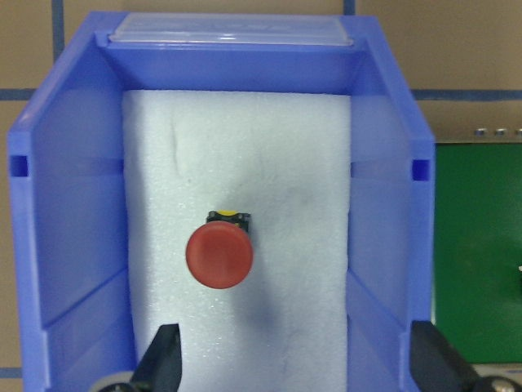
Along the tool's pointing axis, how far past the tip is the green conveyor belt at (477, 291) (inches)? Around 3.5 inches forward.
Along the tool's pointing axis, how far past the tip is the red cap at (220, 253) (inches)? Around 1.9 inches forward.
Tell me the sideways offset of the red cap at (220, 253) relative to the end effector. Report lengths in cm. 3.6 centimeters left to line up with the red cap at (220, 253).
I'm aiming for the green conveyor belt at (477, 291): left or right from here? Right, that's it.
